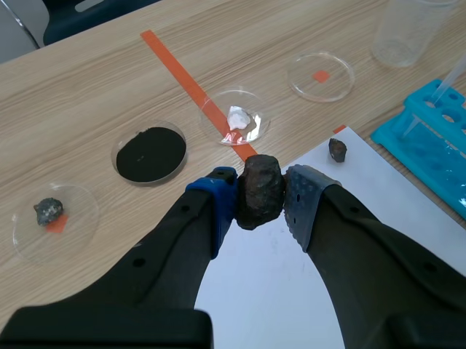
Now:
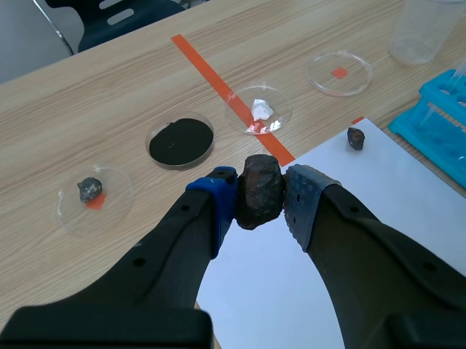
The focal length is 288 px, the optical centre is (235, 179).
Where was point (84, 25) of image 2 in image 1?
[48, 11]
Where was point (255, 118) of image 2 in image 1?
[232, 128]
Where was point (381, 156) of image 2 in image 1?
[364, 169]
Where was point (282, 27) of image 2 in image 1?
[260, 24]
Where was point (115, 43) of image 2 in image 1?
[78, 39]
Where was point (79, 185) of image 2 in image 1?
[35, 207]
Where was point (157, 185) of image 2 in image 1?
[125, 203]
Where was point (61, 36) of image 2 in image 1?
[22, 25]
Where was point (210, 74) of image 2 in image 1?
[183, 76]
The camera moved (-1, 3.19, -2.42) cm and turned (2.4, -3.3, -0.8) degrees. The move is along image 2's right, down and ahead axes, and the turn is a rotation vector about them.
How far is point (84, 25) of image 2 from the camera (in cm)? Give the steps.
Same point in image 1: (48, 11)
Lens distortion: small
With the camera's turn undone = (48, 11) rotated by (-2.4, 3.3, 0.8) degrees = (77, 30)
Parallax in x = 77 − 84 = -7 px, too small to triangulate
Depth by eye ≈ 101.6 cm
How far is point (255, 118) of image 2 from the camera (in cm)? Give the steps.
Same point in image 1: (232, 128)
Lens distortion: small
With the camera's turn undone = (232, 128) rotated by (-2.4, 3.3, 0.8) degrees = (249, 140)
Parallax in y = 140 − 118 = 22 px
Pixels from centre = 140 − 179 = -39 px
Depth = (focal length × move down − pixels from centre × move ahead) / parallax = (288 × 3.19 − (-39) × (-2.42)) / 22 = (918.72 − 94.38) / 22 = 824.34 / 22 = 37.5 cm
